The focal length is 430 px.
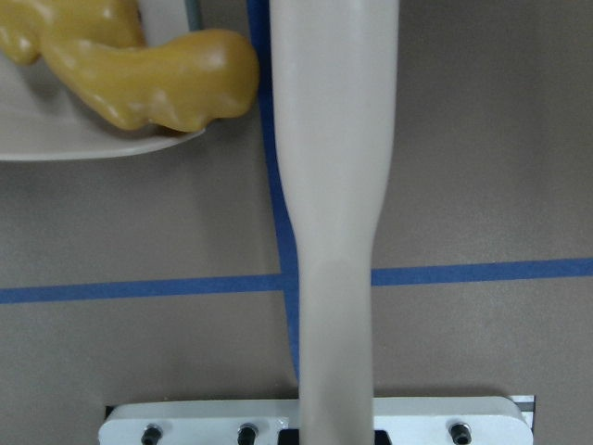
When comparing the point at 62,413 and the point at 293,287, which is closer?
the point at 293,287

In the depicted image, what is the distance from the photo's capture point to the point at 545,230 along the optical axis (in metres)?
0.208

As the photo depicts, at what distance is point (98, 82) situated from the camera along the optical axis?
0.566ft

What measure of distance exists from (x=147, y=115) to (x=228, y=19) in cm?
5.6

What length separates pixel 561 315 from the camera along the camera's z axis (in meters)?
0.223

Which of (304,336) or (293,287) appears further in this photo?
(293,287)

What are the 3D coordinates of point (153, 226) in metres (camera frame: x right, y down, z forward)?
(-0.077, 0.003, 0.228)

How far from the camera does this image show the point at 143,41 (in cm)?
18.4

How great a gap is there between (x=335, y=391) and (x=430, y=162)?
122mm

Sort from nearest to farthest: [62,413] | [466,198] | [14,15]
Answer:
[14,15] < [466,198] < [62,413]

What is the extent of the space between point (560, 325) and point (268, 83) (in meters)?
0.194

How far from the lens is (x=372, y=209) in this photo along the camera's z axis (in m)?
0.121

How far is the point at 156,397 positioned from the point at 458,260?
0.657ft

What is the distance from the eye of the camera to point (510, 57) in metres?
0.182

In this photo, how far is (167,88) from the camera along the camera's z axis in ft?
0.568

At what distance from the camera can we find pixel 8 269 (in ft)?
0.811

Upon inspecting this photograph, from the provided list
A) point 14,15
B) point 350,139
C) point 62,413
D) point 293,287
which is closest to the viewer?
point 350,139

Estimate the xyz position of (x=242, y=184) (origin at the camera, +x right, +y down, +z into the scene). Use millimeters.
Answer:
(-28, -19, 215)

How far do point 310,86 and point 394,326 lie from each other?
0.527ft

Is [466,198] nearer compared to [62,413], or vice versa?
[466,198]

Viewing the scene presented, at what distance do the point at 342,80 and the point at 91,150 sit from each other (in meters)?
0.119

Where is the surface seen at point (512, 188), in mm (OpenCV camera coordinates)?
(102, -15, 202)

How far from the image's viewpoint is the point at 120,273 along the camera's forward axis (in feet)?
0.788
